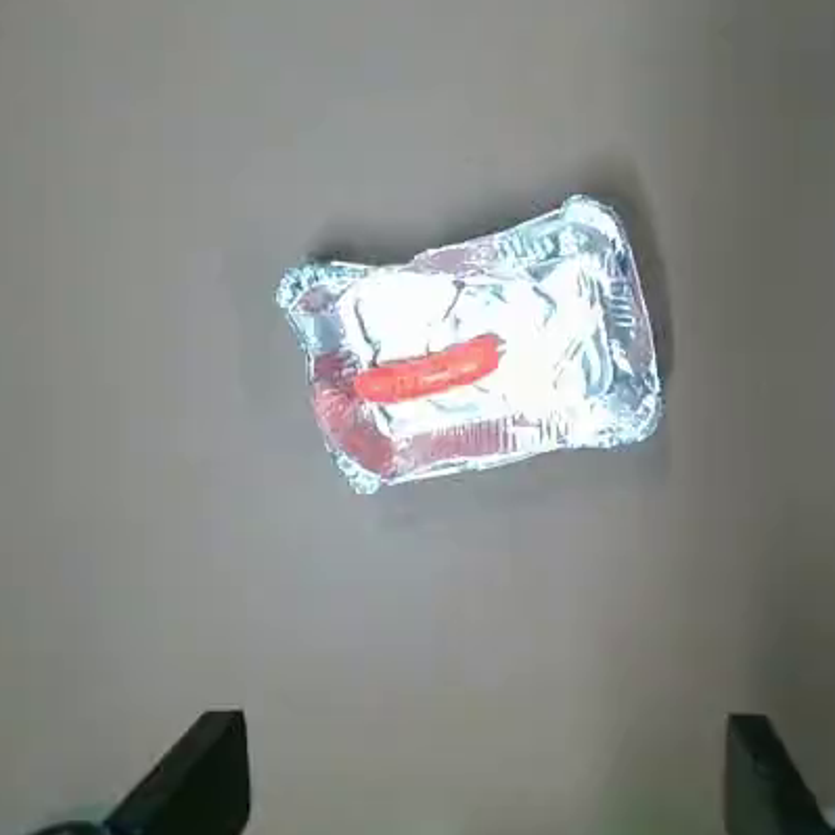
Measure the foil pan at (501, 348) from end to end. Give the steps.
Physical span ≈ 22.6 cm
Edges: (309, 392), (645, 309)
Span in the image = √((645 − 309)² + (392 − 309)²) = 346 px
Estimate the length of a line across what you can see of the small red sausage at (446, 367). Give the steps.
Physical span ≈ 10.3 cm
Edges: (356, 394), (500, 352)
Span in the image = √((500 − 356)² + (394 − 352)²) = 150 px
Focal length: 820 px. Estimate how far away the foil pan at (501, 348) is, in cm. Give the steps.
Depth = focal length × physical span ÷ span in the image = 820 × 22.6 ÷ 346 = 53.6 cm
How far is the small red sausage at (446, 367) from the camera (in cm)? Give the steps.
Depth = focal length × physical span ÷ span in the image = 820 × 10.3 ÷ 150 = 56.3 cm
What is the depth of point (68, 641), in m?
0.630
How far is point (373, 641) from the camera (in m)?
0.625
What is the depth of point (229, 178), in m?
0.532
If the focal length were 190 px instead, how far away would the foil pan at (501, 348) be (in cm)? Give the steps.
Depth = focal length × physical span ÷ span in the image = 190 × 22.6 ÷ 346 = 12.4 cm
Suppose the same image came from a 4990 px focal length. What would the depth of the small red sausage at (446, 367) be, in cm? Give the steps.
Depth = focal length × physical span ÷ span in the image = 4990 × 10.3 ÷ 150 = 342.6 cm
